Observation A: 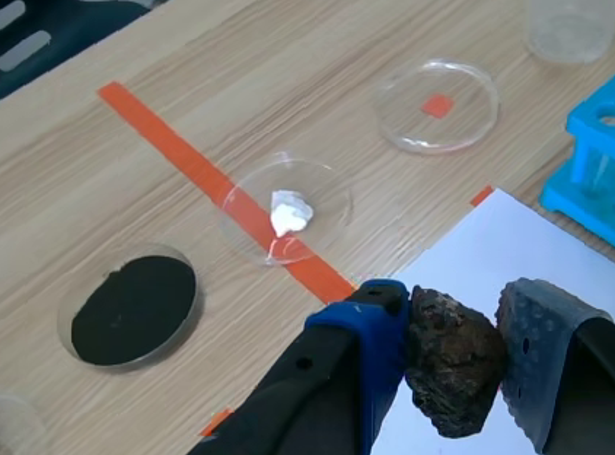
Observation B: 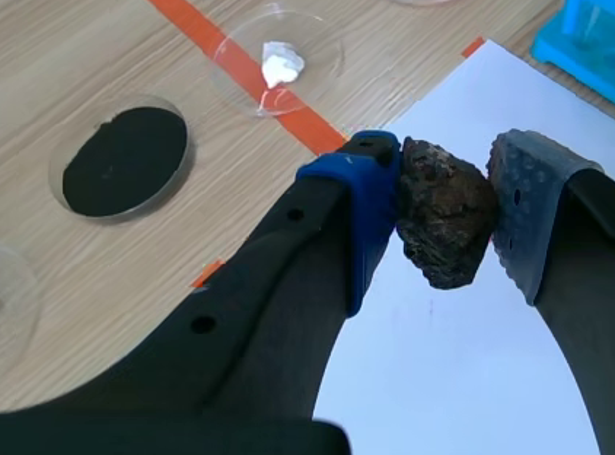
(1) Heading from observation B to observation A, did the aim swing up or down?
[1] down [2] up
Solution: [2]
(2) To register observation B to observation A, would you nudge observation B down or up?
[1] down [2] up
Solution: [1]
